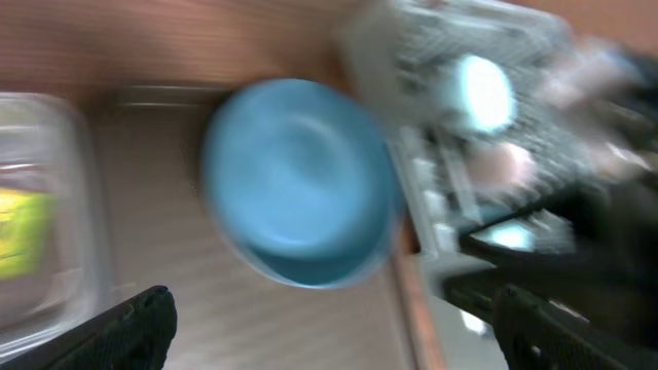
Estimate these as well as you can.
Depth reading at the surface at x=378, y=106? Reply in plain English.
Close to 421 millimeters.
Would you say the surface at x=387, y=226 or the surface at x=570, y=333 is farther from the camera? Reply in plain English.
The more distant is the surface at x=387, y=226.
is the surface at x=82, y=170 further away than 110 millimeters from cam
Yes
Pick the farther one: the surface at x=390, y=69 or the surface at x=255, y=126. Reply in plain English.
The surface at x=390, y=69 lies farther out.
